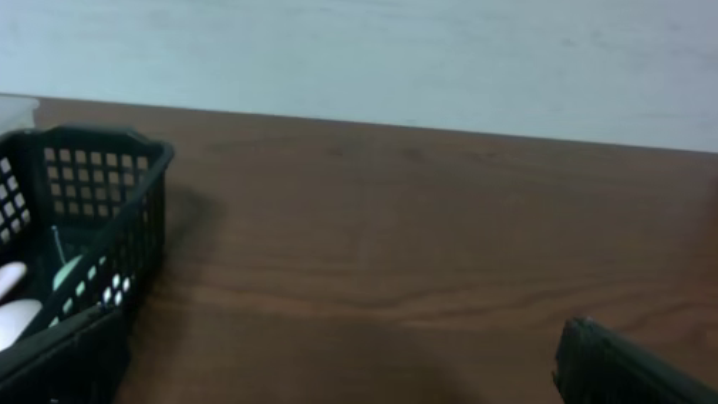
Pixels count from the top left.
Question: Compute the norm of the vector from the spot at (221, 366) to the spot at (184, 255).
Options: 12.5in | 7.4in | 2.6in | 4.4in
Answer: 4.4in

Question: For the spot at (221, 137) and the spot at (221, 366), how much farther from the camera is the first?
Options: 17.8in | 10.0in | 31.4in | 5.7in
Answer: 10.0in

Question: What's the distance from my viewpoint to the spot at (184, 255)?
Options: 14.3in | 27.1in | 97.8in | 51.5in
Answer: 14.3in

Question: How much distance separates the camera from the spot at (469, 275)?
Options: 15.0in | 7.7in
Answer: 15.0in

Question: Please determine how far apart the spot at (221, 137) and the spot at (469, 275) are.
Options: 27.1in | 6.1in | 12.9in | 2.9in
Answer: 12.9in

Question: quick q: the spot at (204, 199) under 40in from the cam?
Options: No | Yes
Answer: Yes

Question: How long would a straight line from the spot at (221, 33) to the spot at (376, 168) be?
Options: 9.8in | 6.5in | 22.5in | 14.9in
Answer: 9.8in

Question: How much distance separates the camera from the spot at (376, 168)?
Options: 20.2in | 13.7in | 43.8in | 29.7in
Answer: 20.2in

